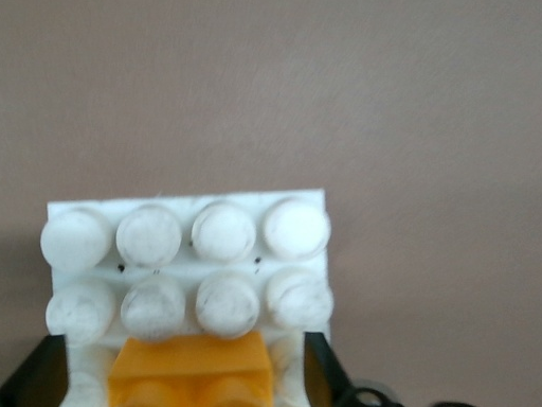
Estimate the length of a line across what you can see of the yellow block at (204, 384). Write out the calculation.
True size ≈ 5.9 cm
Opposite edges: (108, 384), (274, 384)
Size in the image = 274 − 108 = 166 px
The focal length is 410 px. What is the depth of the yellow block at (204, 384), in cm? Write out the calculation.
Depth = focal length × true size / size in the image = 410 × 5.9 / 166 = 14.6 cm
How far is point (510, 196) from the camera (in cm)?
19.6
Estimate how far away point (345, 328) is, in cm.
19.5
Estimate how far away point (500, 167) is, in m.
0.20
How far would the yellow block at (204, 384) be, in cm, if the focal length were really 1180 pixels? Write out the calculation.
Depth = focal length × true size / size in the image = 1180 × 5.9 / 166 = 41.9 cm
